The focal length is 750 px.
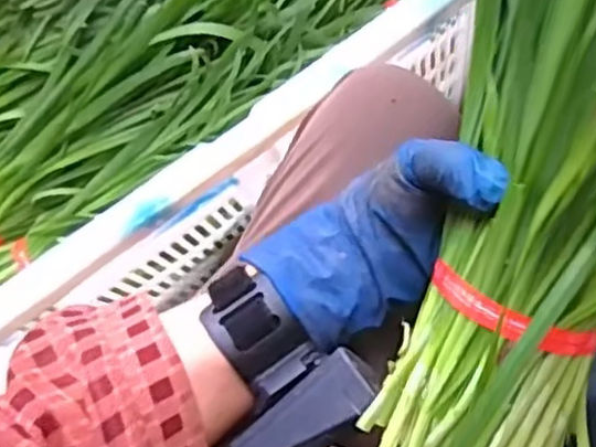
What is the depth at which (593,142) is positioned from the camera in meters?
0.268

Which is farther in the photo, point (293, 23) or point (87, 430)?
point (293, 23)

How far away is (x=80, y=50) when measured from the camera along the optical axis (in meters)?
0.738

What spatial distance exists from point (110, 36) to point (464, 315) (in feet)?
1.699

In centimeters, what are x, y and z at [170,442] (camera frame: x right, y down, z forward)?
(-5.3, 9.5, 35.1)

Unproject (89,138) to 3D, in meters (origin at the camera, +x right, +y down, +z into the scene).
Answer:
(-0.183, -0.079, 0.726)

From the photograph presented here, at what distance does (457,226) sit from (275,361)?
0.107 metres

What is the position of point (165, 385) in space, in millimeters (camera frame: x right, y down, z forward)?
(-55, 70, 348)

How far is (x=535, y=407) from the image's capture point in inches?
12.05

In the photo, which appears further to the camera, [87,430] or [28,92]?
[28,92]

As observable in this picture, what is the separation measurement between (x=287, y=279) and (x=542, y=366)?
12.6cm

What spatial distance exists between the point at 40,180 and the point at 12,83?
0.341ft

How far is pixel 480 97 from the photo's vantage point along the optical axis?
1.046ft

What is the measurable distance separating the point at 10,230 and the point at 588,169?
0.610 metres

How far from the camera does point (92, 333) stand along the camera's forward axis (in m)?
0.365

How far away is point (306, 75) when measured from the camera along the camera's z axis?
510 millimetres

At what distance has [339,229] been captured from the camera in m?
0.367

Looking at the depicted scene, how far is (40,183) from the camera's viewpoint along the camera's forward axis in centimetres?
73.5

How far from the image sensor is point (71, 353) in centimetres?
35.8

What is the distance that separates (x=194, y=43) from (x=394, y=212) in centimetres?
41.0
